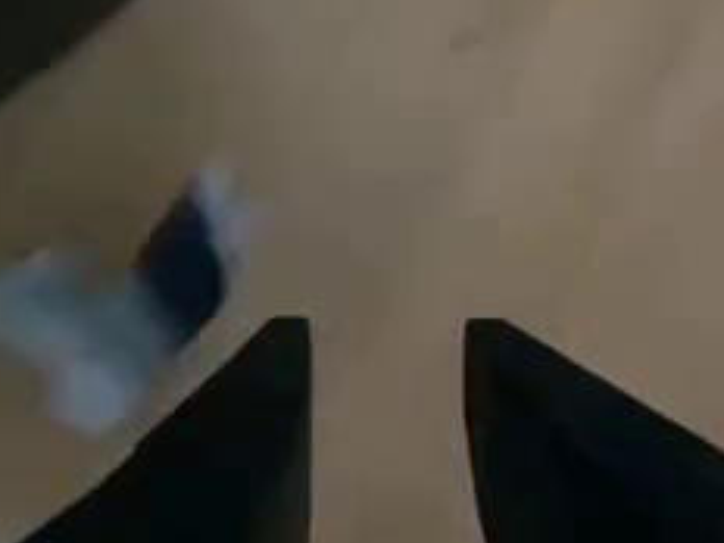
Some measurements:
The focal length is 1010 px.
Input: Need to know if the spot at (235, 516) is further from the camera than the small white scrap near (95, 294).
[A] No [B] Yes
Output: A
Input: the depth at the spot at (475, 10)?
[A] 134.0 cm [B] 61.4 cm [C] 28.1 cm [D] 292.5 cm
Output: C
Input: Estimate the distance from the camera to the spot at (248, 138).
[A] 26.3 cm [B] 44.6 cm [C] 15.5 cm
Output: A
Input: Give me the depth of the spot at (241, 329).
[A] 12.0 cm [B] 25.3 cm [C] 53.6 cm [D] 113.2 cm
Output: B
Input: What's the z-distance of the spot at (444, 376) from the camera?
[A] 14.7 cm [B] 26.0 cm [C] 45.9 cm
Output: B
